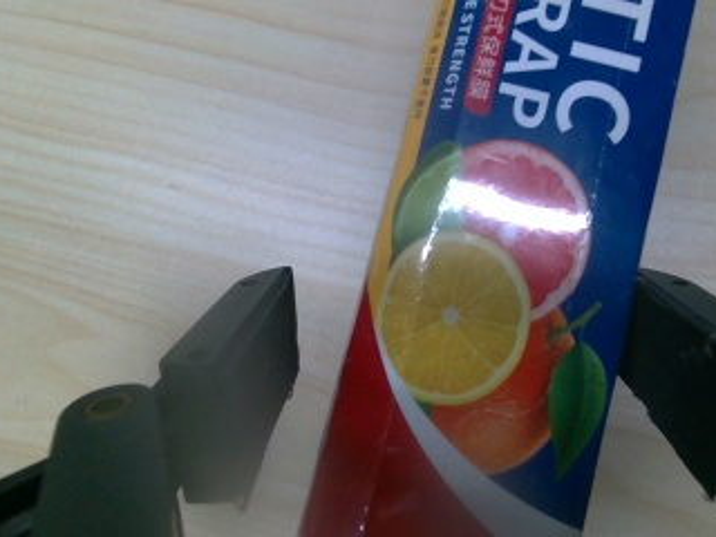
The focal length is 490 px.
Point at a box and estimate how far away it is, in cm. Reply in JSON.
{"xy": [468, 419], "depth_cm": 8.9}
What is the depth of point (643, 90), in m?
0.09
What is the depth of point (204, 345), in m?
0.07
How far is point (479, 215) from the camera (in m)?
0.09
